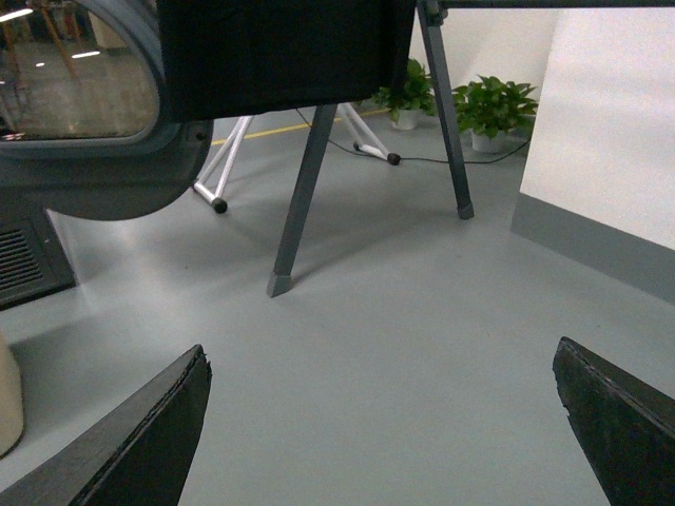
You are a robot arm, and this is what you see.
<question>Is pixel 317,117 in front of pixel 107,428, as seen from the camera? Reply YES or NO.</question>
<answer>NO</answer>
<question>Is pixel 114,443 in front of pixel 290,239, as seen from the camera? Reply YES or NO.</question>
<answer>YES</answer>
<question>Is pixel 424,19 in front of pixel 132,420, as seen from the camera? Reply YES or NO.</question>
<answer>NO</answer>
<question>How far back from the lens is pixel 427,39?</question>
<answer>approx. 104.1 centimetres</answer>
